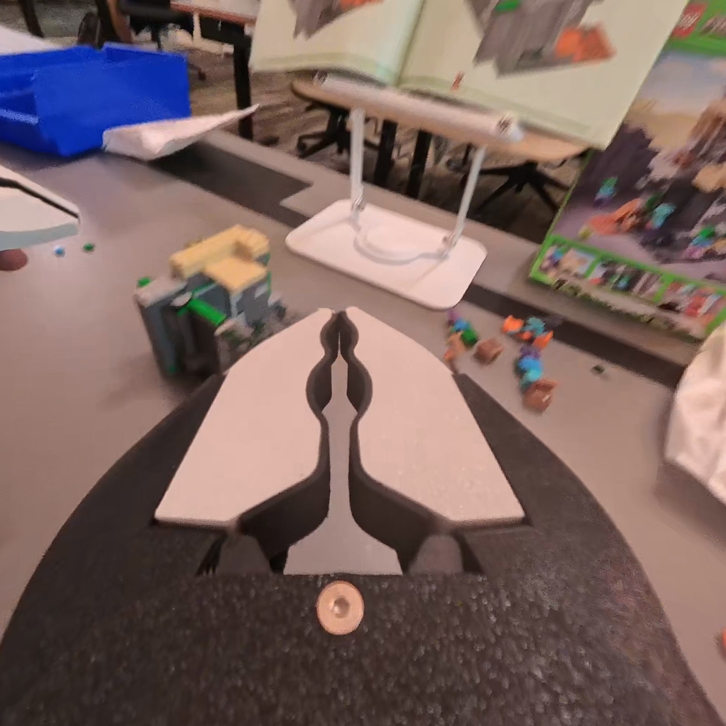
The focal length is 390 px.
A straight line from the grey table at pixel (80, 400) to the white book stand at pixel (385, 248) would be 35 cm long.
The camera sees the white book stand at pixel (385, 248) at a depth of 47 cm.
The scene depth at pixel (510, 362) is 38 cm.
Comparing pixel (516, 409) with the grey table at pixel (80, 400), the object at greater depth is pixel (516, 409).
Pixel (174, 603) is at a depth of 5 cm.
